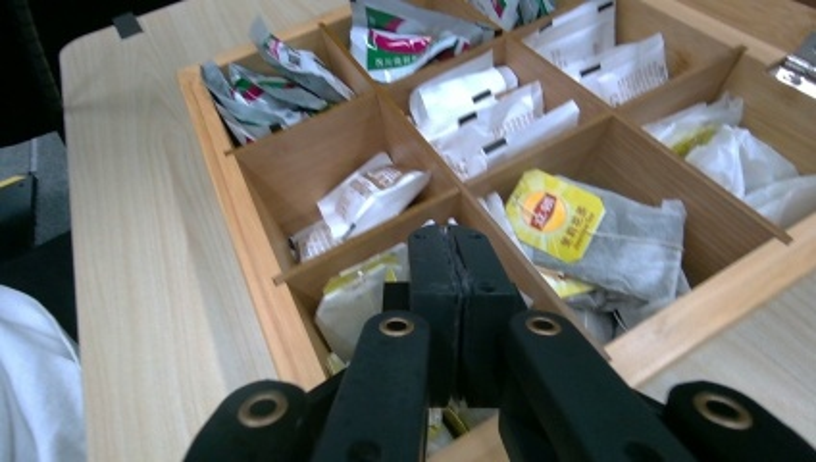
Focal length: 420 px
If this image were projected onto a thin translucent screen, which side of the yellow tag at (578, 226) would the pale-yellow sachets at (357, 293) seem to be on, right or left, to someone standing behind the screen? right
If rows were numbered upward starting from the bottom edge, which of the brown-printed sachet at (372, 197) or the pale-yellow sachets at (357, 293) would be in a higher-numbered row? the brown-printed sachet
A graduated filter darkens the photo progressively toward its top edge. Which of the pale-yellow sachets at (357, 293) or the brown-printed sachet at (372, 197) gets darkened more? the brown-printed sachet
If this photo were mirrored by mistake, on which side of the pale-yellow sachets at (357, 293) would the yellow tag at (578, 226) appear, right or left? left
